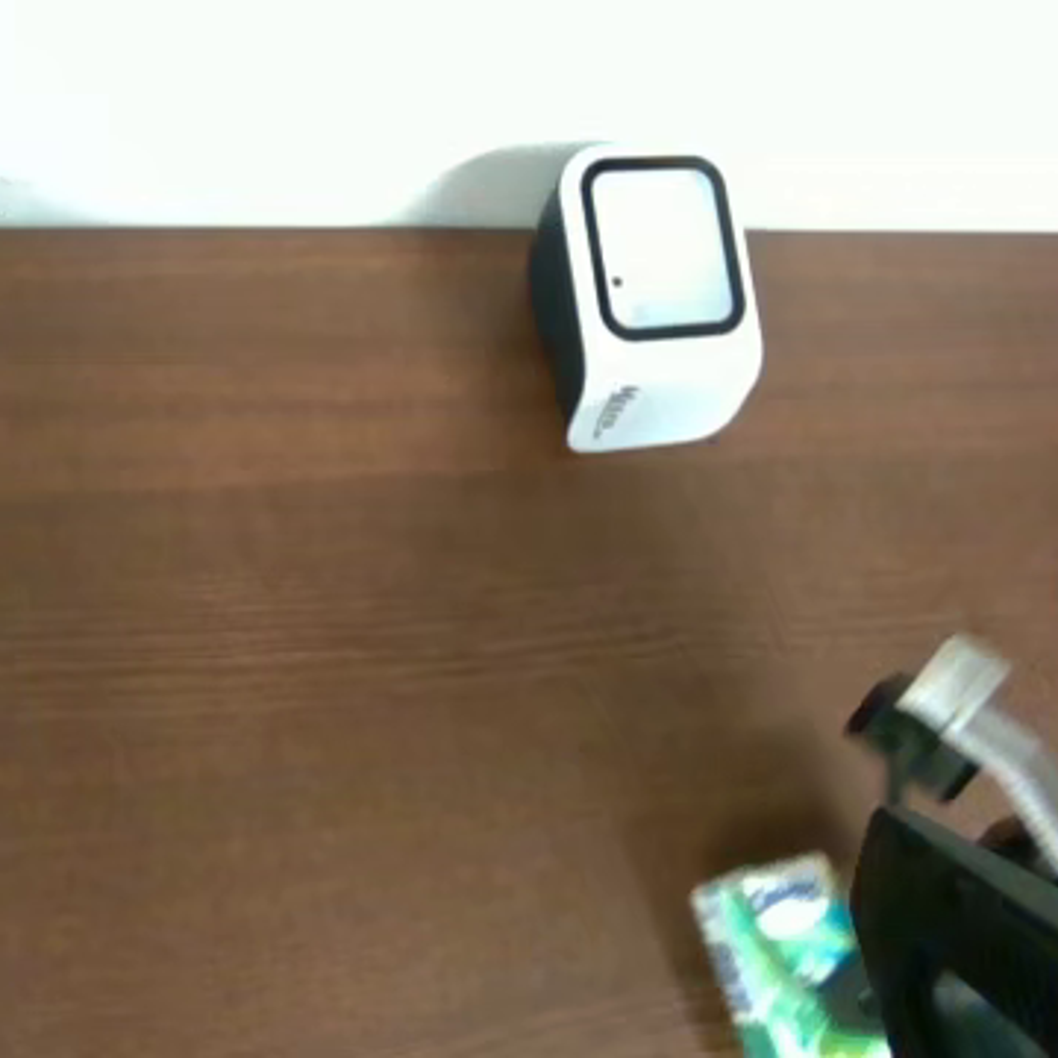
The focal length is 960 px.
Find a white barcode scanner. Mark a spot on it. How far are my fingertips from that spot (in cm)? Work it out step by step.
Where the fingertips would meet: pixel (387, 870), depth ≈ 9.5 cm
White barcode scanner: pixel (642, 295), depth ≈ 44.1 cm
Ahead = object depth − fingertip depth = 44.1 − 9.5 = 34.6 cm
Right of the fingertips ≈ 11.4 cm
Down from the fingertips ≈ -14.4 cm
Straight-line distance = √(ahead² + right² + down²) = √(34.6² + 11.4² + (-14.4)²) = 39.2 cm
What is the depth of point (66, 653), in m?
0.402
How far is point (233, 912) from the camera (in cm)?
37.1
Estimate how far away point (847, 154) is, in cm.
52.1
